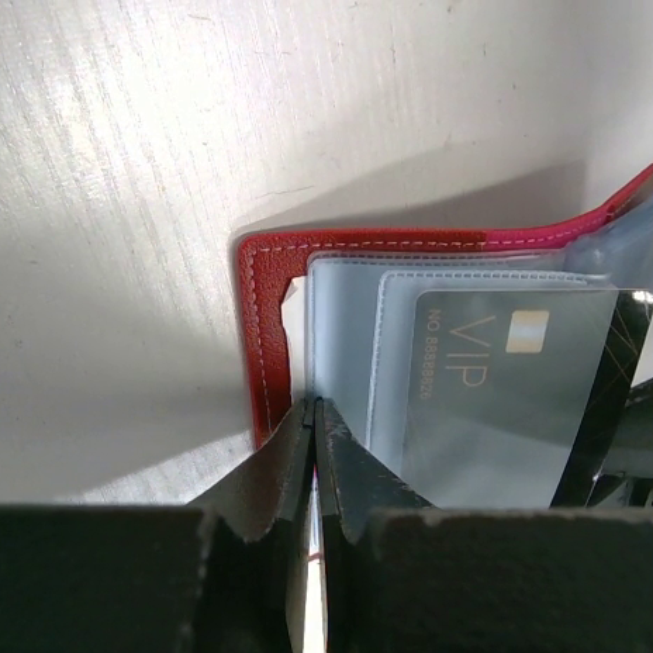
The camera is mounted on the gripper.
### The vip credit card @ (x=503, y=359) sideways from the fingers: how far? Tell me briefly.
Should be 4.7 cm right.

